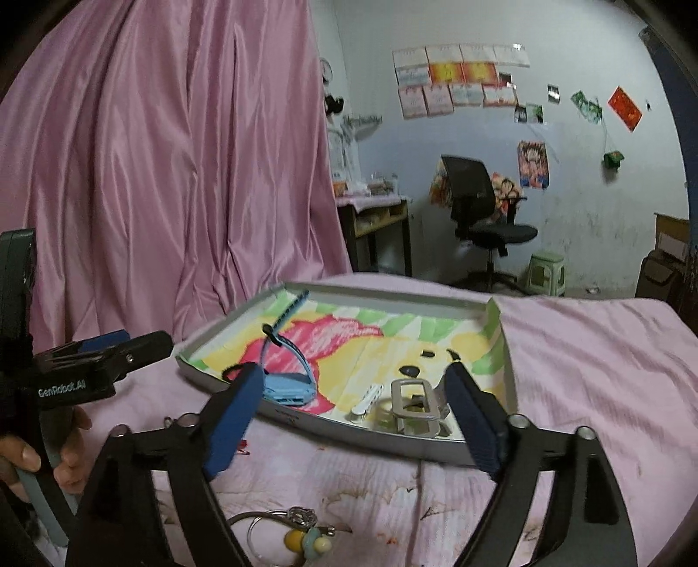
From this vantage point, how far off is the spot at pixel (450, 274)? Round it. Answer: 7 feet
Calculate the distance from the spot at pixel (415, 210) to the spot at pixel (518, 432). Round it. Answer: 7 feet
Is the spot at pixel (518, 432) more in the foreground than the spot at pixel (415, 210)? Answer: yes
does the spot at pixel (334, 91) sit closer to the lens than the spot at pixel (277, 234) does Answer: no
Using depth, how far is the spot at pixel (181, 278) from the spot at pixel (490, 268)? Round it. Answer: 6 feet
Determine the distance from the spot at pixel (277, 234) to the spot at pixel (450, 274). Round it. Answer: 5 feet
